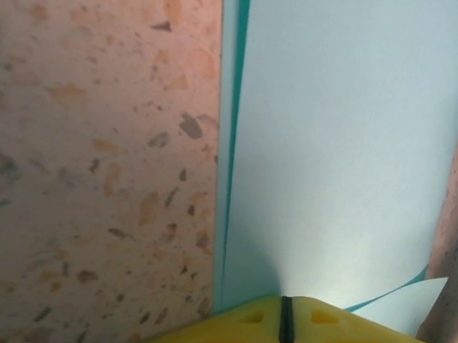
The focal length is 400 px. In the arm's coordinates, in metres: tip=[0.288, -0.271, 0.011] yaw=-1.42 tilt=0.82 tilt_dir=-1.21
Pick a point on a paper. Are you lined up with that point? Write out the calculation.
Paper: pixel (366, 22)
Spot straight below the gripper: (278, 310)
Gap right in the picture ≈ 0.027 m
Gap up in the picture ≈ 0.066 m
Picture right, in the arm's axes = (cos(yaw), sin(yaw)) = (cos(-1.42), sin(-1.42)) = (0.150, -0.989)
Picture up, in the arm's axes = (-sin(yaw), cos(yaw)) = (0.989, 0.150)
Move = gap right × picture right + gap up × picture up = 0.027 × (0.150, -0.989) + 0.066 × (0.989, 0.150) = (0.069, -0.017) m
Target = tip + move = (0.288, -0.271) + (0.069, -0.017) = (0.357, -0.288) m
Length of the move = √(0.069² + (-0.017)²) = 0.071 m
Lined up (within 0.02 m)? 0.071 ≥ 0.02, so no
